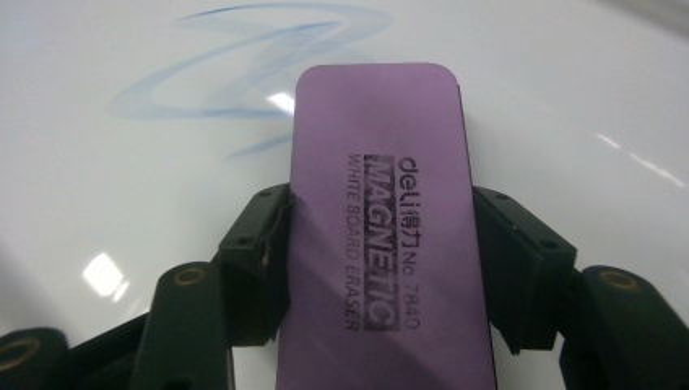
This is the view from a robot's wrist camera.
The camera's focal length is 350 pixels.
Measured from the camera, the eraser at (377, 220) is 86mm away.
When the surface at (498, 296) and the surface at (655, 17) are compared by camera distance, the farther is the surface at (655, 17).
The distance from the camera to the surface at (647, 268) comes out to 118mm.
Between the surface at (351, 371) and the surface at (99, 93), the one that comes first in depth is the surface at (351, 371).
